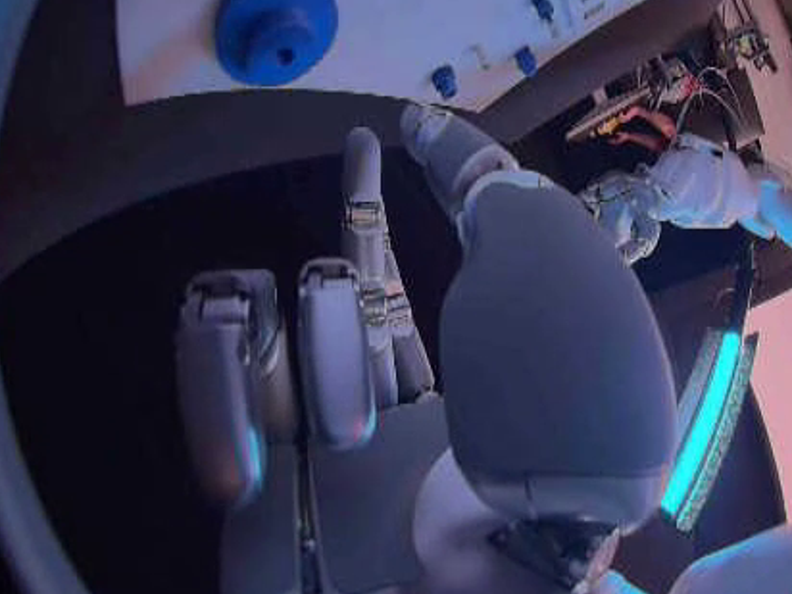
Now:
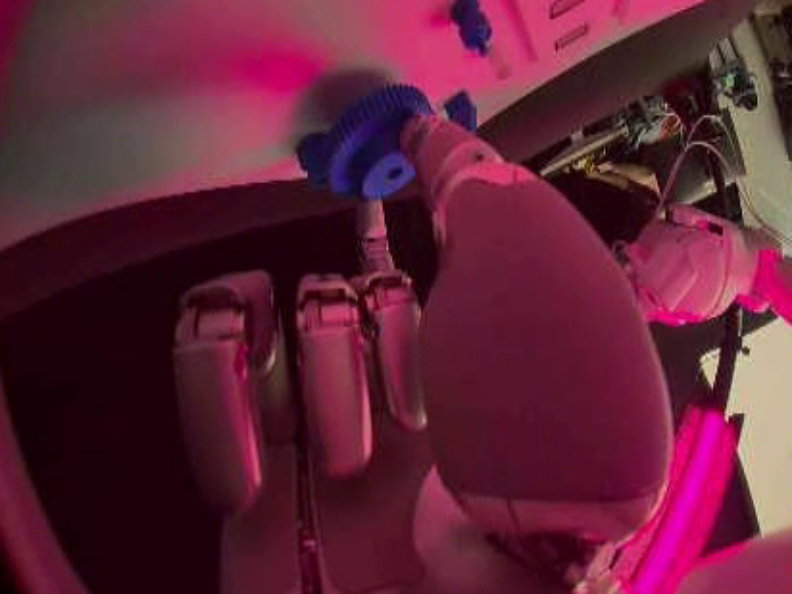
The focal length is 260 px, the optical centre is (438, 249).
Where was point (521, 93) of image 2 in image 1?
[562, 49]
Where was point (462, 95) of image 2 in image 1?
[526, 49]
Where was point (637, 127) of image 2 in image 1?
[659, 89]
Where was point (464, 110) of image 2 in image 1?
[526, 59]
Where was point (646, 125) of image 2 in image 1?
[667, 86]
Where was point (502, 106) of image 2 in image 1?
[548, 59]
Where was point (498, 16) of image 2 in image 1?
[557, 3]
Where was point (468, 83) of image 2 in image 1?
[532, 41]
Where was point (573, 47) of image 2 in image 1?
[596, 16]
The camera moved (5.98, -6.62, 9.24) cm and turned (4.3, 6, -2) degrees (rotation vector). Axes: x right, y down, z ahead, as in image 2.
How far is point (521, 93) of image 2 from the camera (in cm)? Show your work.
In image 1: (562, 49)
Lens distortion: too large to triangulate
Estimated depth ≈ 21.1 cm
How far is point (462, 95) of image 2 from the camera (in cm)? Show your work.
In image 1: (526, 49)
Lens distortion: too large to triangulate
Estimated depth ≈ 16.9 cm
